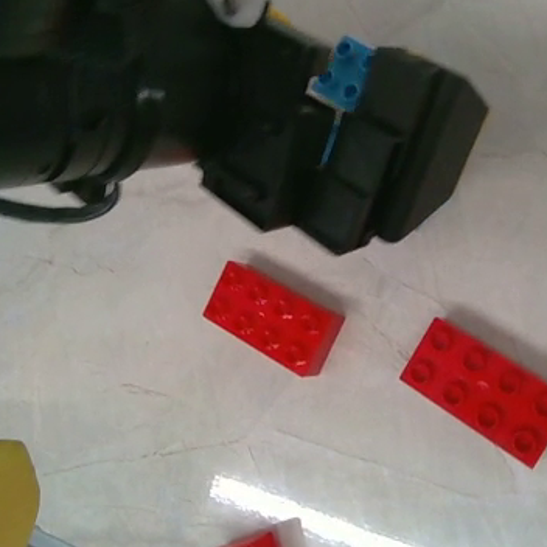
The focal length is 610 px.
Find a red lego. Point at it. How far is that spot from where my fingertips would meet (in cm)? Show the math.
Where the fingertips would meet: pixel (336, 468), depth ≈ 9.3 cm
Red lego: pixel (474, 383), depth ≈ 24.9 cm
Forward = object depth - fingertip depth = 24.9 - 9.3 = 15.6 cm
Right of the fingertips ≈ 5.9 cm
Down from the fingertips ≈ 2.4 cm
Distance = sqrt(forward^2 + right^2 + down^2) = sqrt(15.6^2 + 5.9^2 + 2.4^2) = 16.9 cm
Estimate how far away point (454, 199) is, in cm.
28.5
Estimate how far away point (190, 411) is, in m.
0.322
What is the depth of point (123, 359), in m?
0.345
